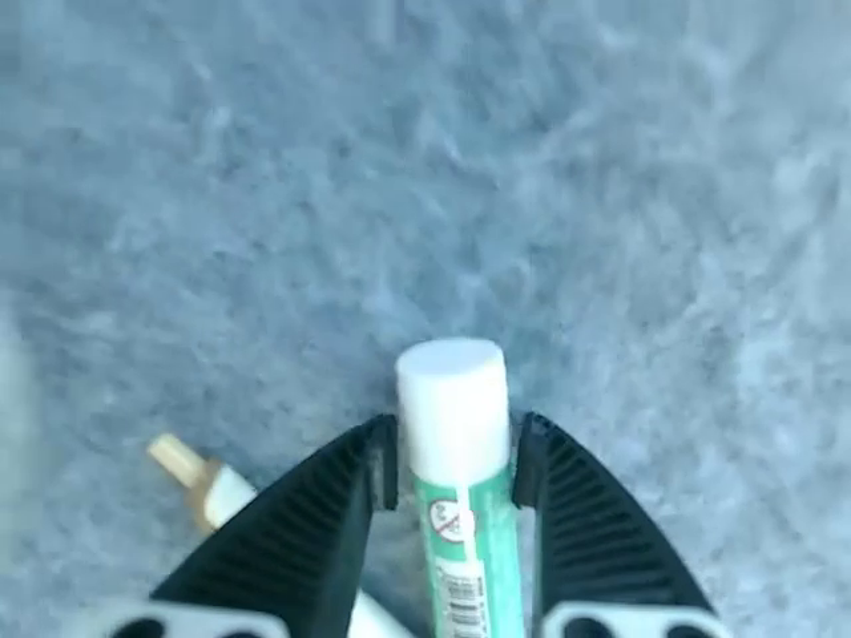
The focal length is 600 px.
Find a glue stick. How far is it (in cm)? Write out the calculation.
Position in the image: (454, 388)
Endpoints: (416, 493), (509, 486)
Apparent span = √((509 - 416)² + (493 - 486)²) = 93 px
Actual span ≈ 1.7 cm
Depth = focal length · actual span / apparent span = 600 · 1.7 / 93 = 11.0 cm
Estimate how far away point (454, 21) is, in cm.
10.1
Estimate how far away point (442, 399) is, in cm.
10.2
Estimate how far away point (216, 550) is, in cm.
8.7
